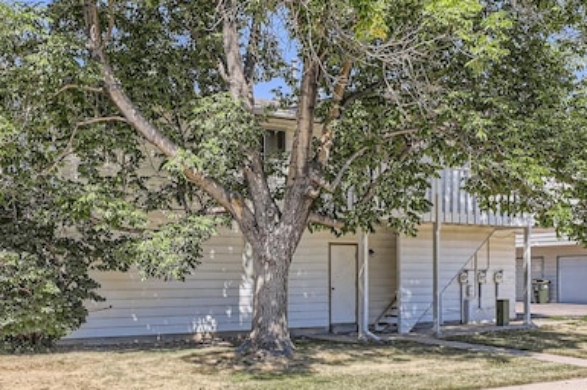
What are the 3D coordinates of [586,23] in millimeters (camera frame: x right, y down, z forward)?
(4341, -2543, 11291)

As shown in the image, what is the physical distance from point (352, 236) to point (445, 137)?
678 cm

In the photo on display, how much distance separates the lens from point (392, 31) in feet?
32.6

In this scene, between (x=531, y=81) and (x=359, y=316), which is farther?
(x=359, y=316)

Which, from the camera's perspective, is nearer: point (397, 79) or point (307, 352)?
point (397, 79)

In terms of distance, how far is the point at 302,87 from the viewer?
41.0 feet

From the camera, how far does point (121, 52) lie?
40.9 ft

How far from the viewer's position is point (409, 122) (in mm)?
11326

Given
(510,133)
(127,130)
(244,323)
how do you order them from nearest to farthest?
1. (510,133)
2. (127,130)
3. (244,323)

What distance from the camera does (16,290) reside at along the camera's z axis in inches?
501

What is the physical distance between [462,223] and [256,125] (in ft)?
27.0

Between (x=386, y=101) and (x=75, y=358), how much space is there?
6.60 meters

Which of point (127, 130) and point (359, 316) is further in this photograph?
point (359, 316)

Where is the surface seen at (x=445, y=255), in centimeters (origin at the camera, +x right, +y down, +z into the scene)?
(385, 152, 1906)

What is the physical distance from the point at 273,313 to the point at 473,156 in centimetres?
408

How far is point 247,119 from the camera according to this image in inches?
443

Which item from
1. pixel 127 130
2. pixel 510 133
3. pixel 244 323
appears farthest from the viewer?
pixel 244 323

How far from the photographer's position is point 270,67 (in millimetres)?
13443

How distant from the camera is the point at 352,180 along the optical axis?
12731 millimetres

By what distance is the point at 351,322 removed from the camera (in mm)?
18005

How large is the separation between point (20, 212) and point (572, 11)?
9.80 metres

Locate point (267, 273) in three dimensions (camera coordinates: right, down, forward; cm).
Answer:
(-43, 129, 1237)

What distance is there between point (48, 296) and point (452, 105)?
24.6 ft
